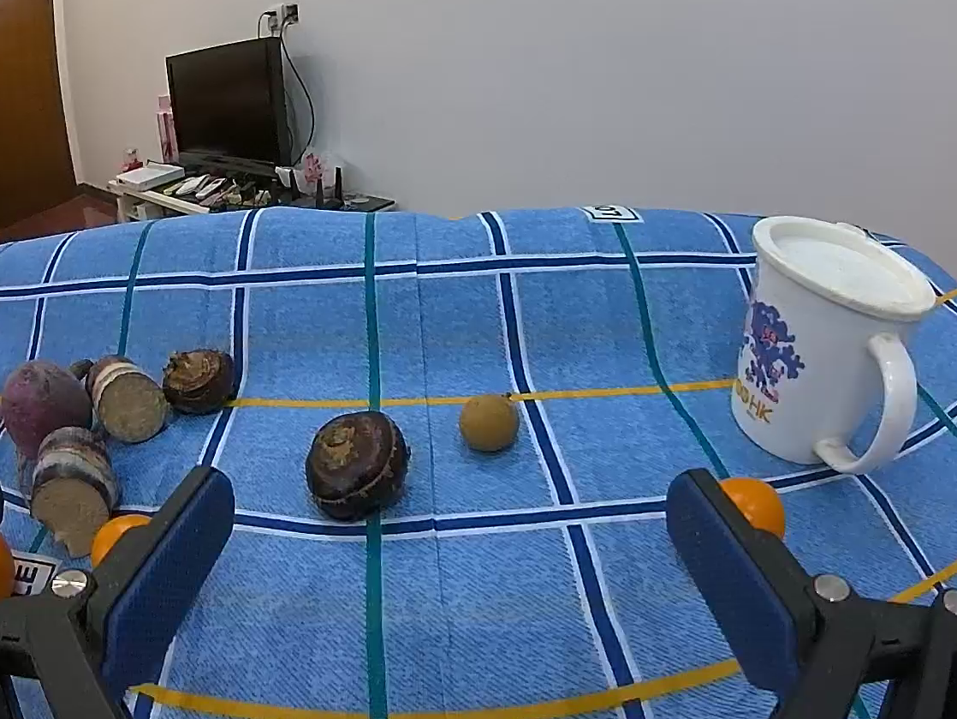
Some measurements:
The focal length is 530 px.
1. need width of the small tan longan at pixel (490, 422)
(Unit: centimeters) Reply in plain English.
Width-wise, the small tan longan at pixel (490, 422) comes in at 2.7 cm.
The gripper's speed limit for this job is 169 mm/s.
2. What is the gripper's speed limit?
The gripper's speed limit is 169 mm/s.
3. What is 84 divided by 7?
84 divided by 7 is 12.
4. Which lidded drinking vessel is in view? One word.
Mug
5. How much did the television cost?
Can't tell from a photo
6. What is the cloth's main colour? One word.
Blue
